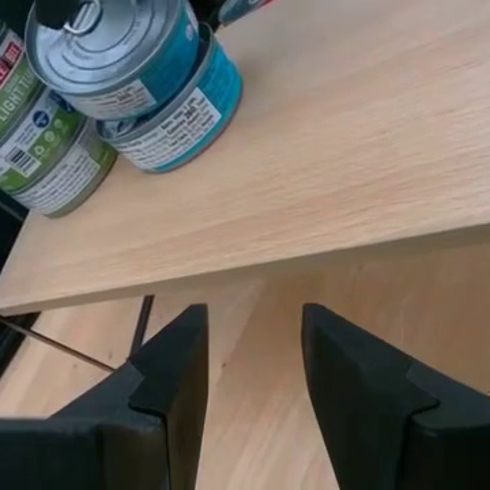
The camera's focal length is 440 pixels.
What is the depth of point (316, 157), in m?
0.186
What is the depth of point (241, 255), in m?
0.185
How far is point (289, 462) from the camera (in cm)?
27.7
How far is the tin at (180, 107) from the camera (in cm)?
22.5
